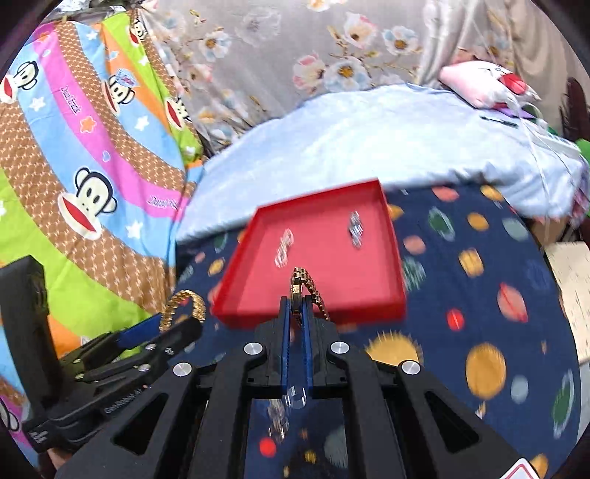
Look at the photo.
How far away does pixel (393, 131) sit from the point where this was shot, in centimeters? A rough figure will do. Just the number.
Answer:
53
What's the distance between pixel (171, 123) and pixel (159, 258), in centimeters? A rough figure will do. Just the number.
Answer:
72
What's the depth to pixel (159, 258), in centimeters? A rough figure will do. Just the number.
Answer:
49
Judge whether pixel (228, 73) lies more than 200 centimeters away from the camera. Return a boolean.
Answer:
False
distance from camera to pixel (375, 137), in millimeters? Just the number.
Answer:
534
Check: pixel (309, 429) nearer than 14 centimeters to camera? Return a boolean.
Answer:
False
